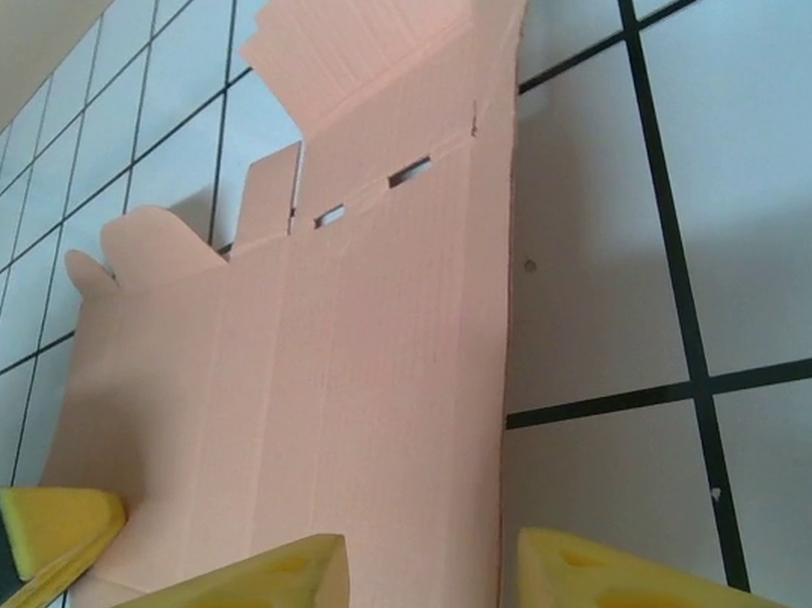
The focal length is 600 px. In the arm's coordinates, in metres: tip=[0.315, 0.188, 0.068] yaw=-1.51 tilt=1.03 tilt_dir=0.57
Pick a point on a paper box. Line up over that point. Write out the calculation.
Paper box: at (292, 389)
Spot straight below the gripper: (586, 569)
Error right in the image ≈ -0.100 m
Error up in the image ≈ 0.062 m
Image right, in the arm's axes = (cos(yaw), sin(yaw)) = (cos(-1.51), sin(-1.51)) = (0.061, -0.998)
Image up, in the arm's axes = (-sin(yaw), cos(yaw)) = (0.998, 0.061)
Move = error right × image right + error up × image up = -0.100 × (0.061, -0.998) + 0.062 × (0.998, 0.061) = (0.056, 0.104) m
Target = tip + move = (0.315, 0.188) + (0.056, 0.104) = (0.371, 0.292) m
Length of the move = √(0.056² + 0.104²) = 0.118 m
Lined up before moving (within 0.02 m)? 0.118 ≥ 0.02, so no
